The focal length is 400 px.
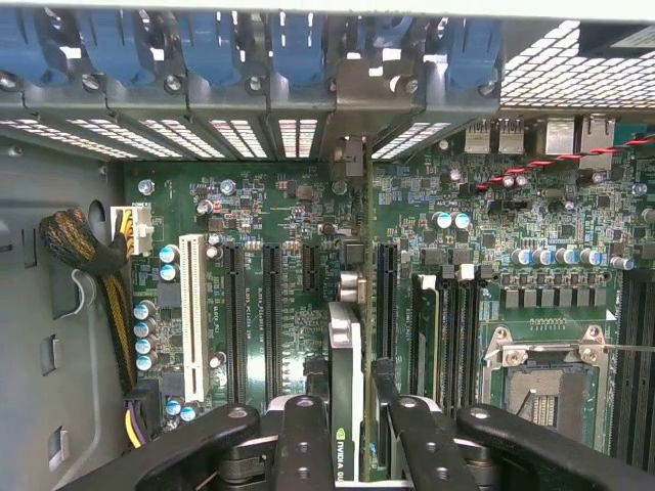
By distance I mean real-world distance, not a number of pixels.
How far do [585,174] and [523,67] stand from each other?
0.380 ft

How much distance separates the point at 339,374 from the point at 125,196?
0.145m

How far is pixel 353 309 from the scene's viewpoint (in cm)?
16.9

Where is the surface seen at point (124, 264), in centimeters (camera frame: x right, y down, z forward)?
(-8.4, 0.6, 16.6)

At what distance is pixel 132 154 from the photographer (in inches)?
7.23

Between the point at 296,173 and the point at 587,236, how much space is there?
169 mm

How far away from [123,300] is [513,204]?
0.206 meters

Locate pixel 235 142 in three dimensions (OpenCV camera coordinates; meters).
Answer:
(-0.035, -0.042, 0.156)

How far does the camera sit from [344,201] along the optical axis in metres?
0.217

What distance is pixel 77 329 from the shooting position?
6.88 inches

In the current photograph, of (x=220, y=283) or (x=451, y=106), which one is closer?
(x=451, y=106)

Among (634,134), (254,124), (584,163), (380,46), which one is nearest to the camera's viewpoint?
(380,46)

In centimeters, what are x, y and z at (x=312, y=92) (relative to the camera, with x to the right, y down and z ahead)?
(-0.4, -4.1, 10.4)

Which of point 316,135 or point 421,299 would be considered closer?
point 316,135

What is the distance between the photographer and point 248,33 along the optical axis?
9.7cm

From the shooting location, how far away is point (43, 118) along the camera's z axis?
0.361ft

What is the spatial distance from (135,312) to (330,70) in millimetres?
165

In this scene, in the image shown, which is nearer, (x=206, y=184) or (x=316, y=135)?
(x=316, y=135)

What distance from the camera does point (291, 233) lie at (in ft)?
0.710

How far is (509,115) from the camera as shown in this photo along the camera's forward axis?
0.191m

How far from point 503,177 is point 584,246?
69 millimetres

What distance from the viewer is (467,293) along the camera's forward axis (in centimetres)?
22.2

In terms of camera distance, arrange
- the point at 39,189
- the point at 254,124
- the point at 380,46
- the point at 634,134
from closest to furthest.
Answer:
the point at 380,46 → the point at 254,124 → the point at 39,189 → the point at 634,134
